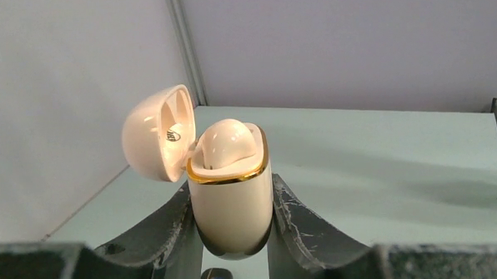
(1) How far does the cream-white earbud near (228, 144) sit from the gripper fingertips?
Solution: 2.3 inches.
